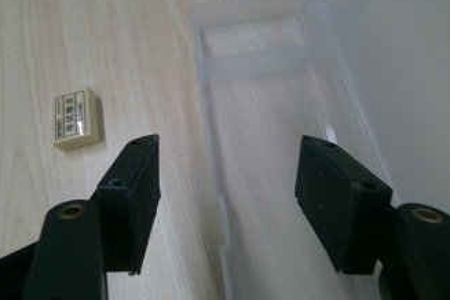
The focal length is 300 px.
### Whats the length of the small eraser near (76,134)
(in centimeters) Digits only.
3.3

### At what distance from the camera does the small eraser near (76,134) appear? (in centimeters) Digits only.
16.1

